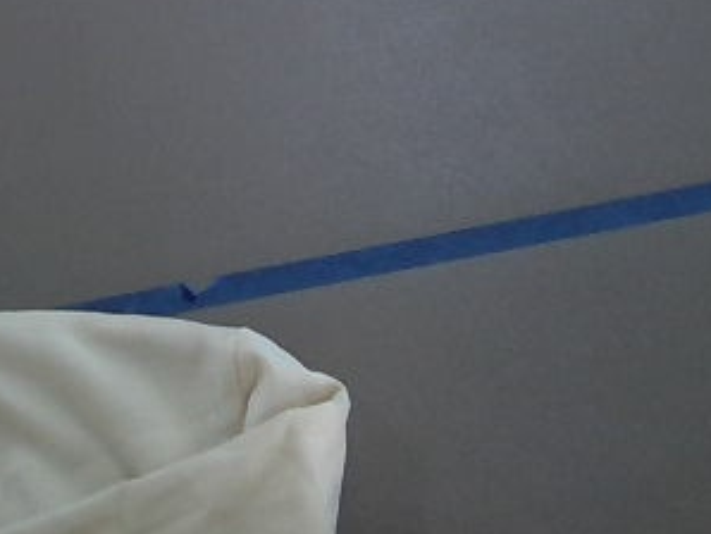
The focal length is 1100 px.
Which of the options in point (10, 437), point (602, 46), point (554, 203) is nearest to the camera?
point (10, 437)

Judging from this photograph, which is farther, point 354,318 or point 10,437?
point 354,318

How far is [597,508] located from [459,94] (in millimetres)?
143

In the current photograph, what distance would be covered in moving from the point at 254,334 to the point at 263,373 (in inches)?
0.51

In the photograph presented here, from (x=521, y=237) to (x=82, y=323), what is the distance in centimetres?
14.3

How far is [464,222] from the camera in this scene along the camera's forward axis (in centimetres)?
36.4

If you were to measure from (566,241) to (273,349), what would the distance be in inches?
3.97

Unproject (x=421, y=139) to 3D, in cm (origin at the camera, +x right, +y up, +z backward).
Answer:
(2.2, 4.3, -37.6)

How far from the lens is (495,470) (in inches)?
13.12

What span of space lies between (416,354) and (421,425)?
2.2 centimetres

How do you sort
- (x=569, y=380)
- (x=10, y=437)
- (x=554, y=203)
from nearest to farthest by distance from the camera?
1. (x=10, y=437)
2. (x=569, y=380)
3. (x=554, y=203)

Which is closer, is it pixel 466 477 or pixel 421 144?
pixel 466 477

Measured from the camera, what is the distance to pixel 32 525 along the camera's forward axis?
0.31 meters

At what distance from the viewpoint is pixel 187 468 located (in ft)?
1.07

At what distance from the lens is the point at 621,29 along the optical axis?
0.40 m

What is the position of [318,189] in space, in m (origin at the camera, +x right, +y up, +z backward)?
(-0.012, 0.026, -0.368)

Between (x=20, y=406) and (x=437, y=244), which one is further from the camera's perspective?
(x=437, y=244)

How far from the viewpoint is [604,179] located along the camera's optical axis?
0.37 metres

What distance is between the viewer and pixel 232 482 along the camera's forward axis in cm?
32.3

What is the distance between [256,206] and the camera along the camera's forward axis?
1.197ft

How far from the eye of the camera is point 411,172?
0.37 meters

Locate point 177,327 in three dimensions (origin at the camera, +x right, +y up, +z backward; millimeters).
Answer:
(-55, -19, -343)

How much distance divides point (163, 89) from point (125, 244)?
6.1 cm
